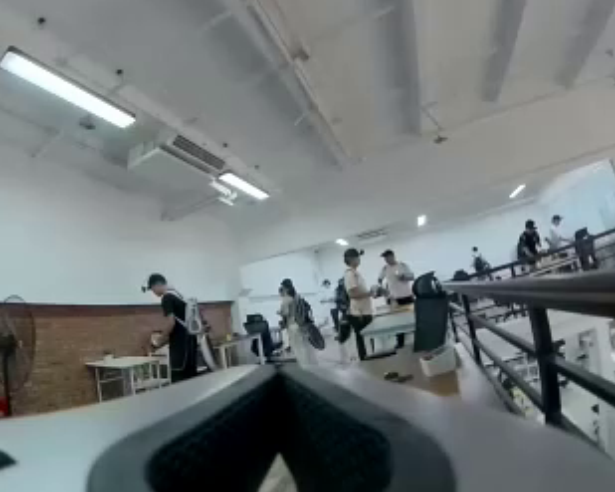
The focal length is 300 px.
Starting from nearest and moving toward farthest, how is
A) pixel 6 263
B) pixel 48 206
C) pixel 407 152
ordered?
pixel 6 263 < pixel 48 206 < pixel 407 152

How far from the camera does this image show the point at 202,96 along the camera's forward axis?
2.88 m

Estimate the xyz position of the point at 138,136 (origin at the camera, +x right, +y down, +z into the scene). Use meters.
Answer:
(-1.922, -1.226, 2.940)

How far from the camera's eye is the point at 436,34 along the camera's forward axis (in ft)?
9.45

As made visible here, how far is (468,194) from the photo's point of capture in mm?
4688

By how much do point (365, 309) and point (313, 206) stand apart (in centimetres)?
228.0

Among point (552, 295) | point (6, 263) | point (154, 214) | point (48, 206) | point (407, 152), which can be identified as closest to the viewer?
point (552, 295)

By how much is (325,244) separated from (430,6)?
4051 mm

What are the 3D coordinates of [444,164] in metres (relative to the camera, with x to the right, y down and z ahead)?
(2.323, -1.323, 4.714)

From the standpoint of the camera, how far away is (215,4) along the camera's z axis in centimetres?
193.9

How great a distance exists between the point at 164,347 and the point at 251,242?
2.77m

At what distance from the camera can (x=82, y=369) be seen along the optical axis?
2724mm

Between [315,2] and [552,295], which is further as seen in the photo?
[315,2]

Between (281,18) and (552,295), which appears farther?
(281,18)

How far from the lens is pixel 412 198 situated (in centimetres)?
487.1

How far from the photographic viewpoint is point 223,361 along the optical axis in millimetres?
4056

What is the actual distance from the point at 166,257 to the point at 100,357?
1730 mm

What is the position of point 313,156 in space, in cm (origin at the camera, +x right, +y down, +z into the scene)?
(11.0, -145.7, 473.5)

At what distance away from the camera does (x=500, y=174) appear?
4436 mm

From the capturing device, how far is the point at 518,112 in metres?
4.20

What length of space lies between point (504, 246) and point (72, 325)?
266.10 inches

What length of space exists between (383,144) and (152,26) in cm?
406.1

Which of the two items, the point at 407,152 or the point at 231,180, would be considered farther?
the point at 407,152
